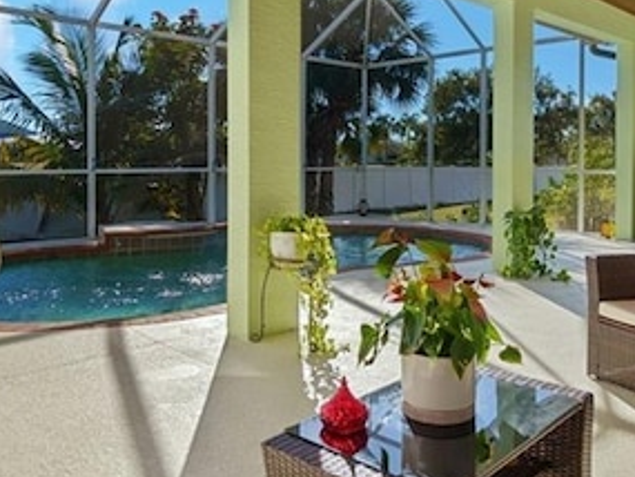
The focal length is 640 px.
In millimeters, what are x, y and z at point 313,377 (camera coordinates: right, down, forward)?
(-11, 683, 3281)

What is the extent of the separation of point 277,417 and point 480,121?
805 cm

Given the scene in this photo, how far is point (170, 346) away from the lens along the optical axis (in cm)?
377

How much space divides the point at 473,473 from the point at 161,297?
4552mm

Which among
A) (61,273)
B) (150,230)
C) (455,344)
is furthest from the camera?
(150,230)

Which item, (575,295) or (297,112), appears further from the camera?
(575,295)

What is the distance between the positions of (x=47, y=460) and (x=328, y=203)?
27.8ft

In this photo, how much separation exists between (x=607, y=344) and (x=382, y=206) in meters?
7.91

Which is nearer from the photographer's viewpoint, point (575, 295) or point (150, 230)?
point (575, 295)

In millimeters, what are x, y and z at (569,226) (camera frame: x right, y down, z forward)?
(3677, -205, 9075)

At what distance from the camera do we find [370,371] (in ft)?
11.2

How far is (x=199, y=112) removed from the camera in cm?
904

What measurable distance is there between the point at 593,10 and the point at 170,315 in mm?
5666

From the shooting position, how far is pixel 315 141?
1069 cm

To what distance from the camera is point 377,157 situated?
35.5 ft

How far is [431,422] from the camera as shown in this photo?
1796 mm

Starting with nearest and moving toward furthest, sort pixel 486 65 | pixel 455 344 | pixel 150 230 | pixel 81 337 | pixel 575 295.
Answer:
pixel 455 344 < pixel 81 337 < pixel 575 295 < pixel 150 230 < pixel 486 65

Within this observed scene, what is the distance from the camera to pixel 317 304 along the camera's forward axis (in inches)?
143

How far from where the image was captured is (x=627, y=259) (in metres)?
3.23

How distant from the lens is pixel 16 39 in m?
7.41

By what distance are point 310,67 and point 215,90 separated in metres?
1.89

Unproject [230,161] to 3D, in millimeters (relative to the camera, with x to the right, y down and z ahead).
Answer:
(-527, -491, 3942)
